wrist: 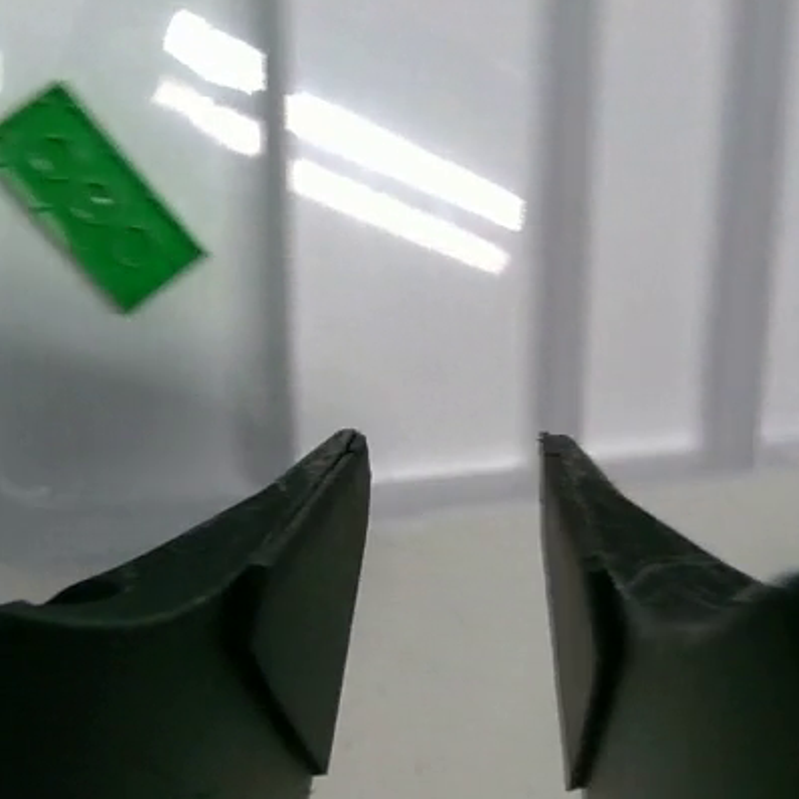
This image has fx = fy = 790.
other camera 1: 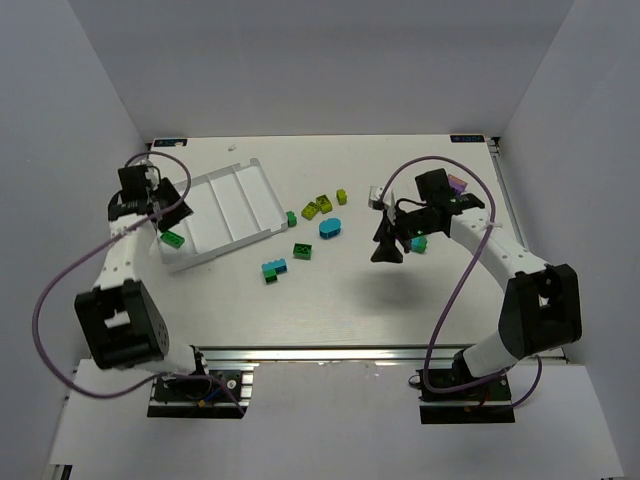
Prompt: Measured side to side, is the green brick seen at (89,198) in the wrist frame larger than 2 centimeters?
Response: Yes

